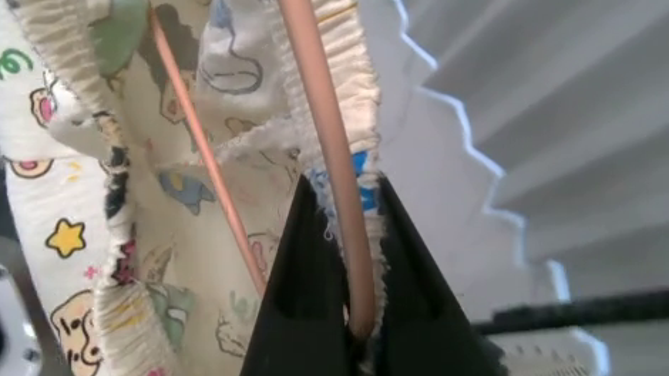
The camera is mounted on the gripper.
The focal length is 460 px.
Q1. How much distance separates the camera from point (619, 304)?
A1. Depth: 55 cm.

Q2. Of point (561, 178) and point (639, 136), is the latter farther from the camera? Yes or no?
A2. no

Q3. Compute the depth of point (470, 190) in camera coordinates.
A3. I'd estimate 138 cm.

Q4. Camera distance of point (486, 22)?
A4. Roughly 126 cm from the viewpoint.

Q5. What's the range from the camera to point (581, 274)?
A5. About 130 cm.

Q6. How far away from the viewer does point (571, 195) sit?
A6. 122 cm.

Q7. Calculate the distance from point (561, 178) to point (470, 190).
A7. About 26 cm apart.

